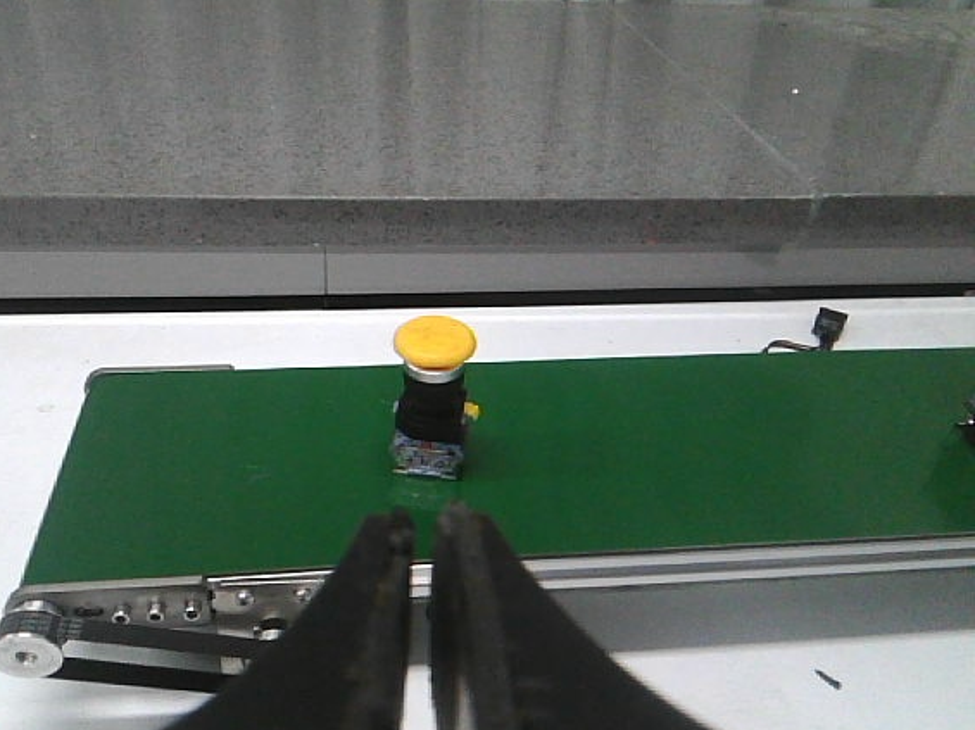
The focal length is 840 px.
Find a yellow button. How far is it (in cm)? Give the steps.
Pixel: (432, 342)
Endpoints: (394, 343), (475, 343)
Size in the image = 475 - 394 = 81 px
Real size ≈ 3.7 cm
Distance = focal length * real size / size in the image = 840 * 3.7 / 81 = 38.4 cm
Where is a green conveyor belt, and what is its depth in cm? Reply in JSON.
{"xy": [199, 471], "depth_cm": 41.2}
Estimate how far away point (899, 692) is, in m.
0.409
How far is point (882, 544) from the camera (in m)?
0.395
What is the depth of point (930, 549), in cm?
39.5
